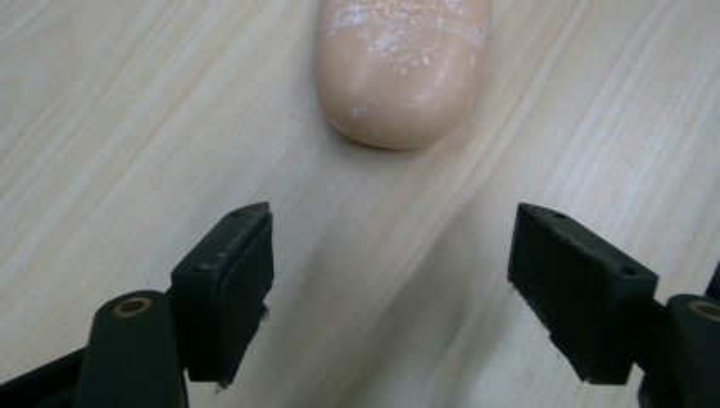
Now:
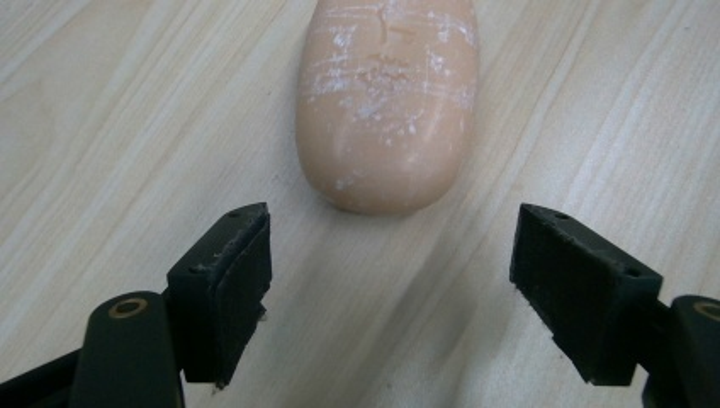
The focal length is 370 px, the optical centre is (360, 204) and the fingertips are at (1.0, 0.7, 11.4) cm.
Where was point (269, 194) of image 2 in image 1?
[284, 130]
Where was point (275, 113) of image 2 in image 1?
[294, 56]
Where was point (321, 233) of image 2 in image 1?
[333, 167]
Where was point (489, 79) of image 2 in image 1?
[500, 32]
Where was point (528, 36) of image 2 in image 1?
out of view
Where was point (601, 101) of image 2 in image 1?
[607, 56]
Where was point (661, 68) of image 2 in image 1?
[666, 28]
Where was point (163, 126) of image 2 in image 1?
[185, 64]
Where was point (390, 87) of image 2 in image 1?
[406, 21]
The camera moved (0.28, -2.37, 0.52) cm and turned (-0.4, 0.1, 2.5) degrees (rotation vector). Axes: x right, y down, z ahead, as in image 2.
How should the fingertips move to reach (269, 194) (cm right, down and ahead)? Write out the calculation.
Match in image 1: (284, 130)
Lens distortion: small
Corrected for the turn = (284, 130) rotated by (0.4, -0.1, -2.5) degrees = (280, 131)
Shift in y = 131 - 194 = -63 px
Pixels from centre = 131 - 204 = -73 px
Depth = (focal length * move down - pixels from centre * move ahead) / shift = (370 * (-2.37) - (-73) * 0.52) / (-63) = (-876.9 - (-37.96)) / (-63) = -838.94 / (-63) = 13.3 cm
Right of the camera = (x - centre x) * depth / focal length = (269 - 360) * 13.3 / 370 = -3.3 cm
Down from the camera = (y - centre y) * depth / focal length = (194 - 204) * 13.3 / 370 = -0.4 cm
From the fingertips = (right, down, depth) - fingertips = (-3.3, -0.4, 13.3) - (1.0, 0.7, 11.4) = (-4.3, -1.1, 1.9) cm
Between the fingers? no
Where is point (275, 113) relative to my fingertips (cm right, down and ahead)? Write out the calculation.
Match in image 1: (294, 56)
Lens distortion: small
Corrected for the turn = (294, 56) rotated by (0.4, -0.1, -2.5) degrees = (287, 56)
Shift in y = 56 - 113 = -57 px
Pixels from centre = 56 - 204 = -148 px
Depth = (focal length * move down - pixels from centre * move ahead) / shift = (370 * (-2.37) - (-148) * 0.52) / (-57) = (-876.9 - (-76.96)) / (-57) = -799.94 / (-57) = 14.0 cm
Right of the camera = (x - centre x) * depth / focal length = (275 - 360) * 14.0 / 370 = -3.2 cm
Down from the camera = (y - centre y) * depth / focal length = (113 - 204) * 14.0 / 370 = -3.4 cm
From the fingertips = (right, down, depth) - fingertips = (-3.2, -3.4, 14.0) - (1.0, 0.7, 11.4) = (-4.2, -4.1, 2.6) cm
Between the fingers? no
